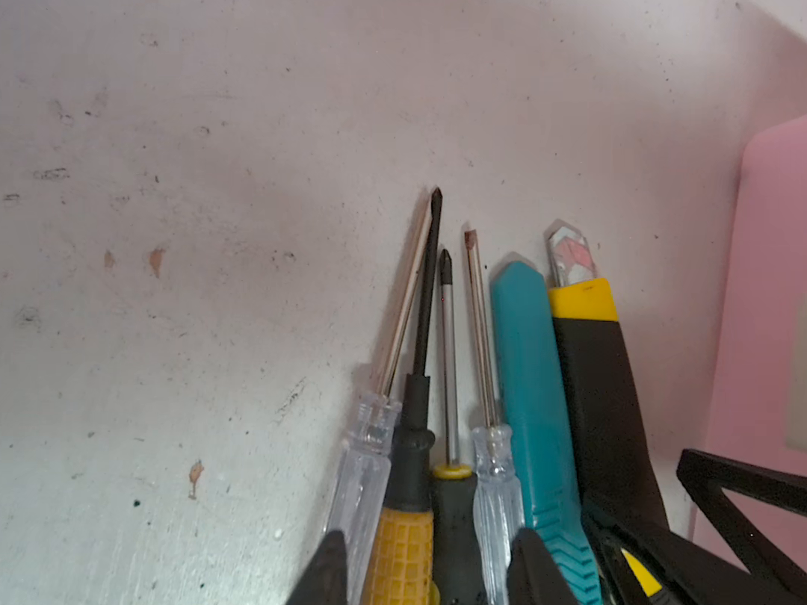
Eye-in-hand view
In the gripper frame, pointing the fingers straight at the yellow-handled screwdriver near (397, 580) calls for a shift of 0.7 centimeters to the left and 6.5 centimeters down.
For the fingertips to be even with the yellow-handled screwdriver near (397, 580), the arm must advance 4.2 centimeters.
